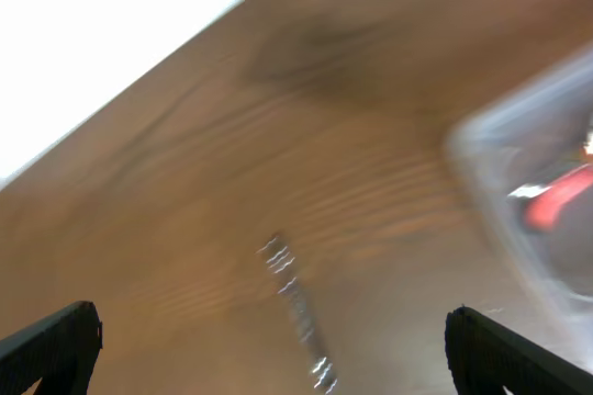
Left of the end effector or right of it, where's the container at (508, 143)? right
Along the gripper's pointing direction, how far is the fingertip plane from the container at (508, 143)? 246 millimetres
